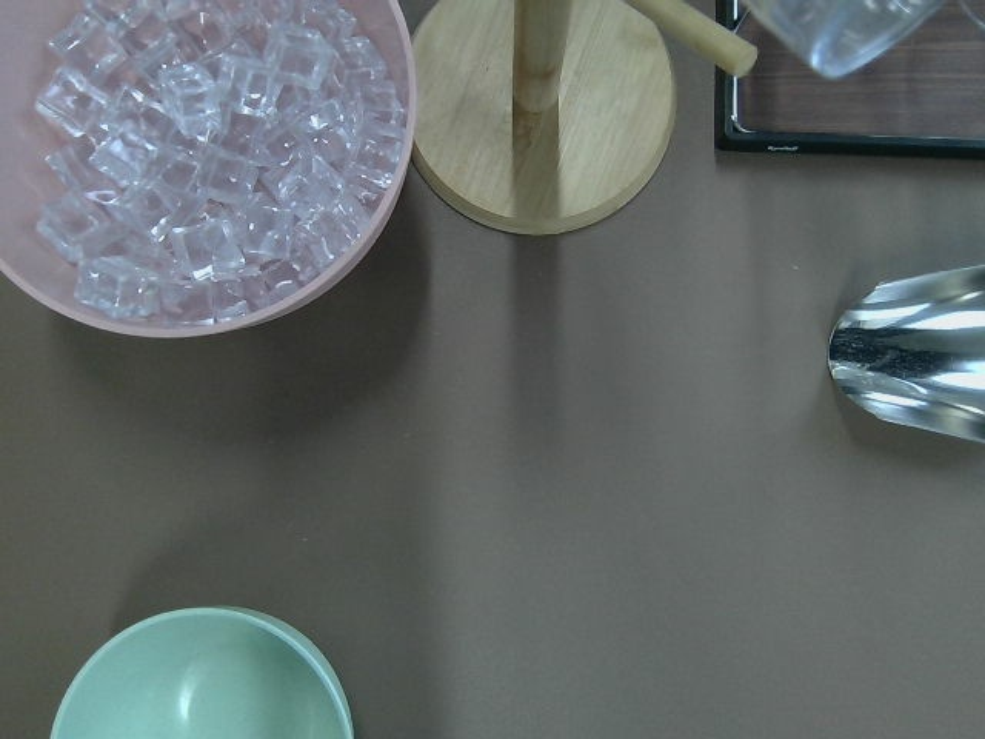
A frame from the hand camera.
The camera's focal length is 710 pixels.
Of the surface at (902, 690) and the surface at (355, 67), the surface at (902, 690) is lower.
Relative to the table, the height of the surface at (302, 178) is 2.4 in.
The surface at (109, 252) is 2.5 in above the table.
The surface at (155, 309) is 3.0 in above the table.
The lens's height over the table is 15.0 in.
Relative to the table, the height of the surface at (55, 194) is 2.2 in.
